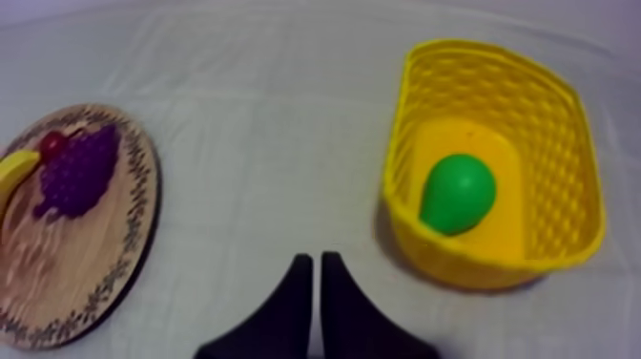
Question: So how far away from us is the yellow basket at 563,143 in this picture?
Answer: The camera is separated from the yellow basket at 563,143 by 31 centimeters.

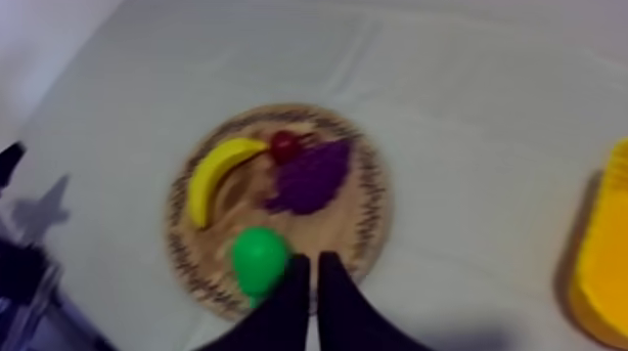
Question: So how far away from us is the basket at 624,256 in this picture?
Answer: The camera is separated from the basket at 624,256 by 36 centimeters.

